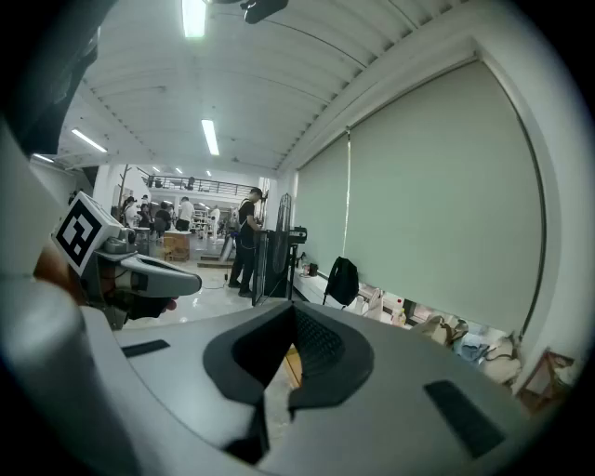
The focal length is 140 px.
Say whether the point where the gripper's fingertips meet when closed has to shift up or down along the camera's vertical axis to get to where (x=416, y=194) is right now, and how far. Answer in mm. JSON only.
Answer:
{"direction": "up", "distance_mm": 375}

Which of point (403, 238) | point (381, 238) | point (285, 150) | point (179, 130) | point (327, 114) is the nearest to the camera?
point (403, 238)

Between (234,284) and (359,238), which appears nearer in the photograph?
(359,238)

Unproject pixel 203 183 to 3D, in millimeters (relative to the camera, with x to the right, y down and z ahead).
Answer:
(-2809, -1548, 3747)

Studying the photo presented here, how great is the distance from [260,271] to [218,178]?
3.42 meters

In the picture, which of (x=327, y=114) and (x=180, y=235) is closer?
(x=327, y=114)

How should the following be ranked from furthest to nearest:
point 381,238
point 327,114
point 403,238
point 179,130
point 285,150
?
point 285,150 > point 179,130 > point 327,114 > point 381,238 > point 403,238

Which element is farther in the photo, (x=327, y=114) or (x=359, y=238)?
(x=327, y=114)

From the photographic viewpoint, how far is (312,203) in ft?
8.26

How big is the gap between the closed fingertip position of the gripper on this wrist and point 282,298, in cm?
229.4

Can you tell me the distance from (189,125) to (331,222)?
3100mm

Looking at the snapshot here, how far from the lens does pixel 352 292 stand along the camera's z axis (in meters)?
1.30

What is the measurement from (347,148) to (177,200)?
15.386 ft

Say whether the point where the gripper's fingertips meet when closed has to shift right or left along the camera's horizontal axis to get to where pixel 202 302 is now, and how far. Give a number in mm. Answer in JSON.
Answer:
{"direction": "left", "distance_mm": 1298}

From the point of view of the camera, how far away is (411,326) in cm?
84.7

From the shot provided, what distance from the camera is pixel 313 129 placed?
2.10m

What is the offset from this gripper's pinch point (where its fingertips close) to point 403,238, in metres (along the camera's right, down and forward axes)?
(0.926, -0.015, 0.902)

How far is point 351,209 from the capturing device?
162.0cm

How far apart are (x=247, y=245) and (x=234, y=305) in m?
0.92

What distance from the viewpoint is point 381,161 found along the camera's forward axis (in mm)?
1234

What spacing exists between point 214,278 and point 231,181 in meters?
2.95

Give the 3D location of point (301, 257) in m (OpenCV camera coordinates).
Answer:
(0.134, 0.439, 2.635)

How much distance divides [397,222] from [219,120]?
302.7 centimetres

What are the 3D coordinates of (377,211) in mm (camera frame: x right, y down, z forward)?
(831, -224, 1274)

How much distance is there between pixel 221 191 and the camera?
12.977 feet

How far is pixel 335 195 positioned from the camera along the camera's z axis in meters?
1.94

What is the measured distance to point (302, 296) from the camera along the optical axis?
2.14 meters
